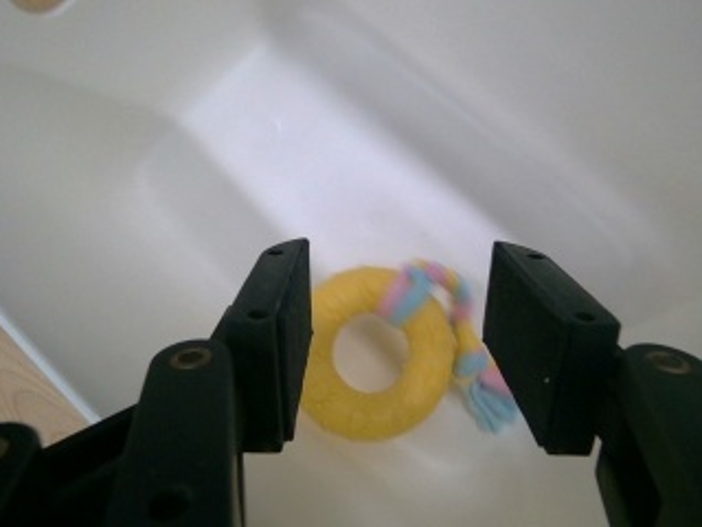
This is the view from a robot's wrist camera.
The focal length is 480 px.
Prompt: From this vantage point, how far off is pixel (3, 506)? A rough figure will do.
Response: The depth is 2 inches.

Prompt: From this vantage point, how far off is pixel (303, 233)? A rough figure will do.
Response: The depth is 10 inches.

Prompt: From this vantage point, how far off is pixel (44, 385)? A rough figure will do.
Response: The depth is 9 inches.

Prompt: From this vantage point, how far off is pixel (167, 319)? A rough figure will do.
Response: The depth is 9 inches.

